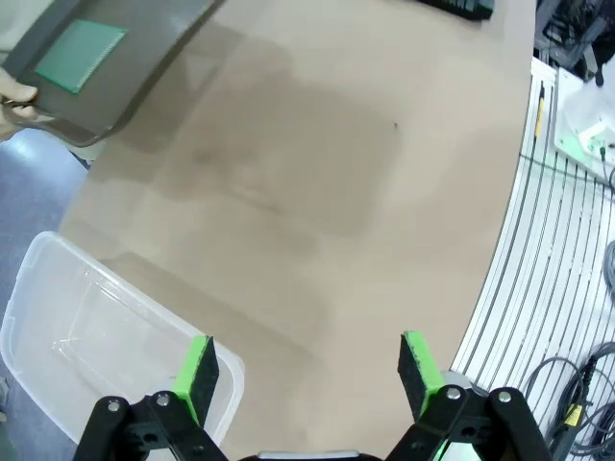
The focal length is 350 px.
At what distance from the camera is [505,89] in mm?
467

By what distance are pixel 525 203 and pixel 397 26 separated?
1.292ft

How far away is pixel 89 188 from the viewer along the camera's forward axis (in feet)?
1.520

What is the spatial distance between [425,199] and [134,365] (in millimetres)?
445

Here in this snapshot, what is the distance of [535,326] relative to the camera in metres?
0.512

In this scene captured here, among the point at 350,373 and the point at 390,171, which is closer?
the point at 350,373

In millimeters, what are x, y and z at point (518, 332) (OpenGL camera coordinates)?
(366, -172, -511)

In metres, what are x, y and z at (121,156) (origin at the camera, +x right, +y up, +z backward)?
(-0.288, 0.120, -0.471)

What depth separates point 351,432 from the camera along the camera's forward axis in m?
0.372

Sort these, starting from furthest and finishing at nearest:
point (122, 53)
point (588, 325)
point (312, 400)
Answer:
1. point (588, 325)
2. point (312, 400)
3. point (122, 53)

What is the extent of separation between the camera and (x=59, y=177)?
146.5 centimetres

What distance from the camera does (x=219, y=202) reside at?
44.5 centimetres

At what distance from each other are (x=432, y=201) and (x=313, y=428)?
0.325 meters

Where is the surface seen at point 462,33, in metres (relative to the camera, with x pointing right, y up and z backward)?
(0.270, 0.353, -0.495)

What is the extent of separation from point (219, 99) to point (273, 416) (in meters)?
0.445

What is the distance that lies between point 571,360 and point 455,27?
65.2 cm

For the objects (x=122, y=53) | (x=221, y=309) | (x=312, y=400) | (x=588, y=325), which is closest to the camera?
(x=122, y=53)

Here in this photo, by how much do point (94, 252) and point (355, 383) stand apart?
402 mm

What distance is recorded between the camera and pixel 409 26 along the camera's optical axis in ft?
1.641

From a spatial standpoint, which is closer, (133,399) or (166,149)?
(133,399)

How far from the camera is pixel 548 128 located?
1.949ft

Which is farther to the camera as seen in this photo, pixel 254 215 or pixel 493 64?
pixel 493 64

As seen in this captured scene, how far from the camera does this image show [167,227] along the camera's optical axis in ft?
1.446
